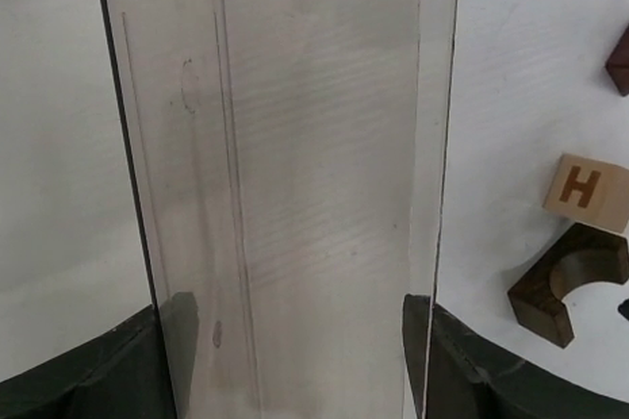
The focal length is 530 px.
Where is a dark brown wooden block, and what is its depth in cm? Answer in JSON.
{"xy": [587, 253], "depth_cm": 27.6}
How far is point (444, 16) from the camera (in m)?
0.194
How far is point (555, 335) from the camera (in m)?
0.279
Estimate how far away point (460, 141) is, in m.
0.224
